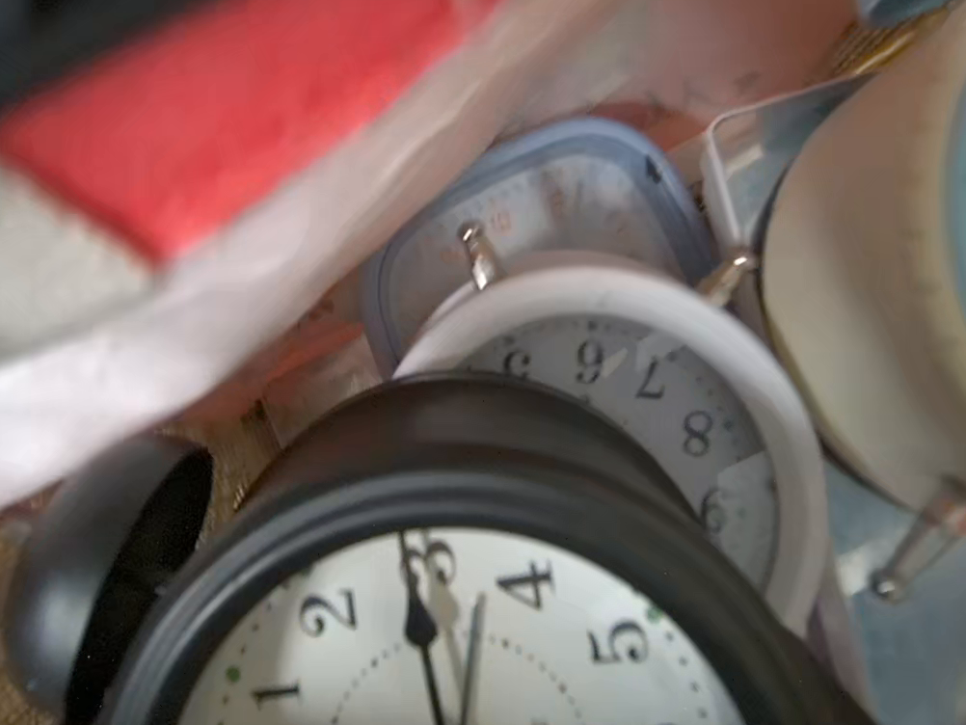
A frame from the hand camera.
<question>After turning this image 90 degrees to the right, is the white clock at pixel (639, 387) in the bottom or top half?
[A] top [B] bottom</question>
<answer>[B] bottom</answer>
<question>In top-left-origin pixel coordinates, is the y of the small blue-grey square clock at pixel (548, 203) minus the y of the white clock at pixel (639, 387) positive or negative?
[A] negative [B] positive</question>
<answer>[A] negative</answer>
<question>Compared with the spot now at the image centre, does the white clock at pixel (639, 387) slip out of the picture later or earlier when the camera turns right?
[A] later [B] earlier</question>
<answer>[A] later</answer>
